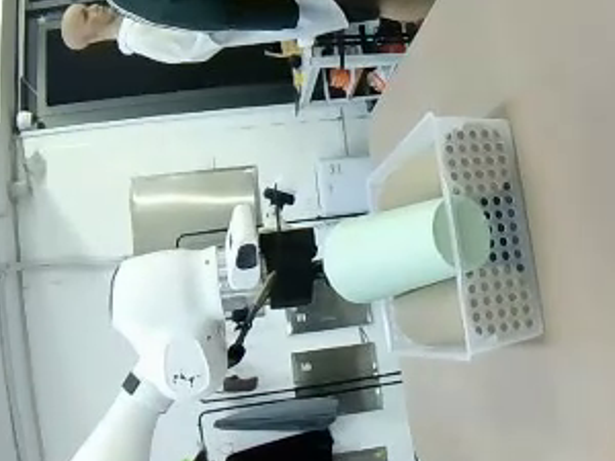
pixel (351, 87) z distance from camera ... 350.4 cm
distance from camera to the basket located at (486, 244) ... 59.6 cm
which farther pixel (216, 353) vs pixel (54, 74) ... Pixel (54, 74)
